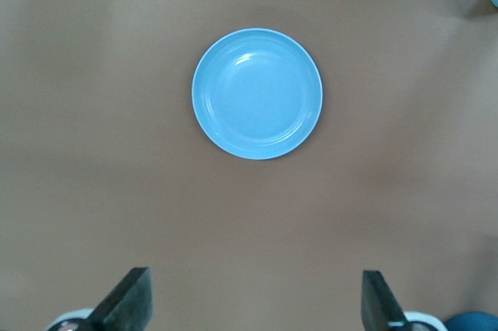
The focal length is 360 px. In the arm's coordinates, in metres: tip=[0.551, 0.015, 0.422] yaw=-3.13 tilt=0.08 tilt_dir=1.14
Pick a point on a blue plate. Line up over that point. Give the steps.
Blue plate: at (257, 92)
Going straight down, the gripper lands at: (283, 136)
Gap right in the image ≈ -0.040 m
Gap up in the image ≈ 0.068 m
Image right, in the arm's axes = (cos(yaw), sin(yaw)) = (cos(-3.13), sin(-3.13)) = (-1.000, -0.012)
Image up, in the arm's axes = (-sin(yaw), cos(yaw)) = (0.012, -1.000)
Move = gap right × image right + gap up × image up = -0.040 × (-1.000, -0.012) + 0.068 × (0.012, -1.000) = (0.041, -0.068) m
Goal = tip + move = (0.551, 0.015) + (0.041, -0.068) = (0.592, -0.053) m
Length of the move = √(0.041² + (-0.068)²) = 0.079 m
Lined up before moving (within 0.02 m)? 0.079 ≥ 0.02, so no
